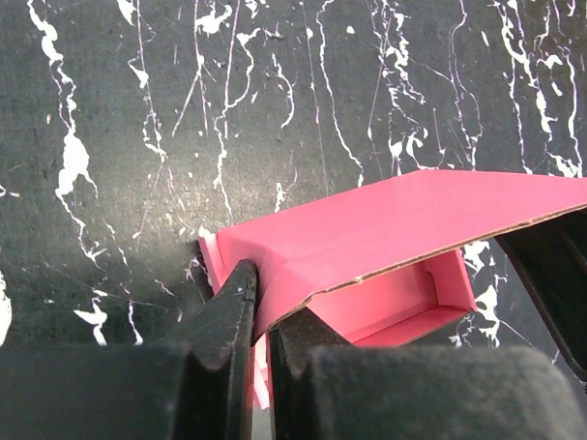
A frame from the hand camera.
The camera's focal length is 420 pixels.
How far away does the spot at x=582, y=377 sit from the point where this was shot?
approx. 0.151 m
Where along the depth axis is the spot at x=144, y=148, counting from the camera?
approx. 0.196 m
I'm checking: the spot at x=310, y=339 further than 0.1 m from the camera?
no
